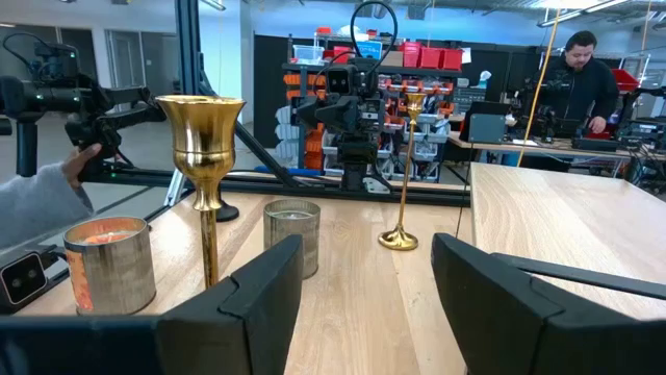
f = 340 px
Q: For this image, determine the depth of the spot at column 575, row 123.
A) 4.30 m
B) 2.43 m
A: B
Q: What's the depth to the spot at column 395, row 78?
A) 0.58 m
B) 1.12 m
C) 4.17 m
D) 2.16 m
A: D
Q: how far is the spot at column 575, row 123 from the spot at column 395, row 78 in real life
A) 6.06 m
B) 2.93 m
C) 12.56 m
D) 1.41 m
A: D
Q: Depth reading at the spot at column 113, row 270?
A) 0.60 m
B) 0.34 m
A: B
